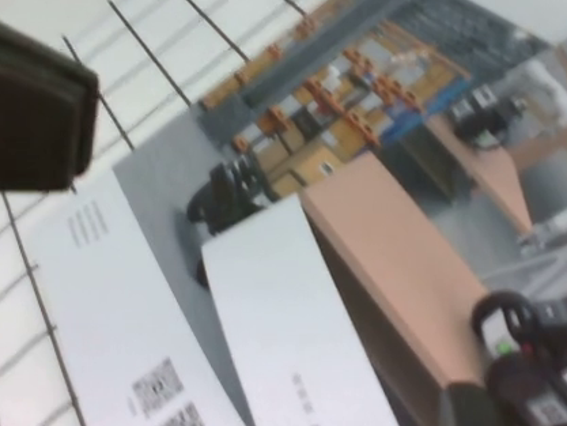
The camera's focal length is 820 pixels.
How far away does pixel column 476, row 232 sit from the point where this was shot?
1) 0.611 m
2) 0.281 m
=> 2
How much is the distance from pixel column 501, row 41 to pixel column 14, row 383?
1) 0.268 m
2) 0.152 m
=> 1
Say whether pixel column 14, row 383 is located less than 0.8 m from the camera that shot this.
1) No
2) Yes
=> 2
Where along the depth axis is pixel column 457, row 351, counting from the camera?
1) 0.505 m
2) 0.260 m
=> 2
how far is pixel column 386, row 157 from pixel column 428, row 325 in real life
1) 0.037 m
2) 0.081 m
=> 2
